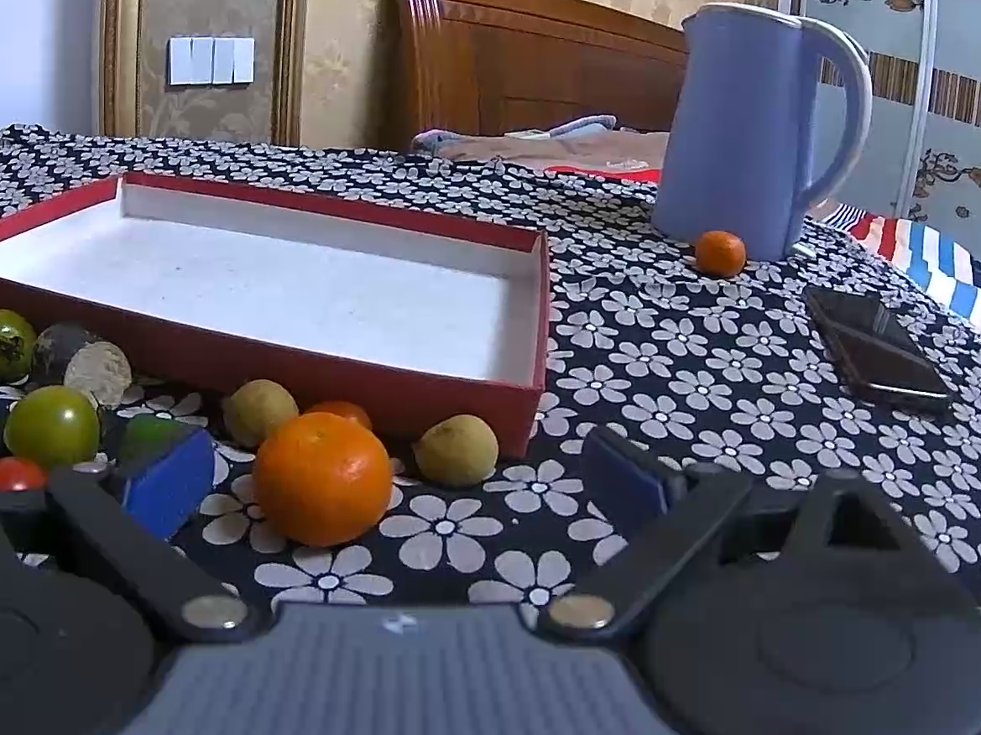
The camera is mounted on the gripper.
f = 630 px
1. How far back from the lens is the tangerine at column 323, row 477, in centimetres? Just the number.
17.4
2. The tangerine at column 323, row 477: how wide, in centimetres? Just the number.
4.3
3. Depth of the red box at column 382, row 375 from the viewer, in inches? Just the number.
9.0
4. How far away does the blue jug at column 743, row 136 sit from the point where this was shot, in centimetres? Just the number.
49.3
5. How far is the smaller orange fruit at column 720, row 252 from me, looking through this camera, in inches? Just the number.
17.7
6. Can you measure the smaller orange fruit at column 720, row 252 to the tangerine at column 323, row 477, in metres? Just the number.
0.400
